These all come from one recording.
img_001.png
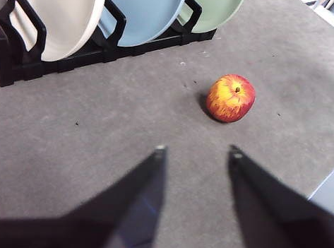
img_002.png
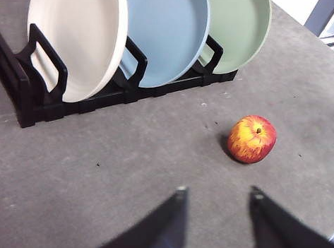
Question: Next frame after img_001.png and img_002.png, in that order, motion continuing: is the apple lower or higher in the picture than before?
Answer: Lower

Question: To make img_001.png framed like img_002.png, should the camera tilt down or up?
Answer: Up

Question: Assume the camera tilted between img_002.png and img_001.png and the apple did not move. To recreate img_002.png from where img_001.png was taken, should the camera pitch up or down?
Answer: Up

